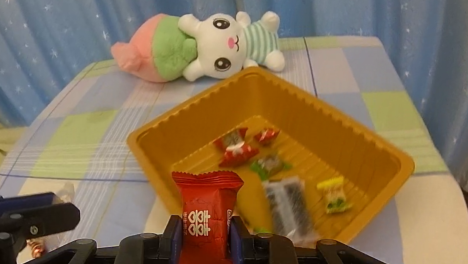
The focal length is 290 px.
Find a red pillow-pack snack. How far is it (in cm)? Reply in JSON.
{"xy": [236, 150], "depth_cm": 35.0}
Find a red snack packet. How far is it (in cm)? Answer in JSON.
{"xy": [209, 195], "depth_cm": 14.0}
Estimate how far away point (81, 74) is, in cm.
76.4
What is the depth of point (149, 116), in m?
0.510
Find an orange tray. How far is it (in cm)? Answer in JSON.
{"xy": [322, 143], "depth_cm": 32.7}
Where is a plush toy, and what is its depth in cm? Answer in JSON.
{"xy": [168, 49], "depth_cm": 49.6}
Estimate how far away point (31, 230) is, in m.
0.135
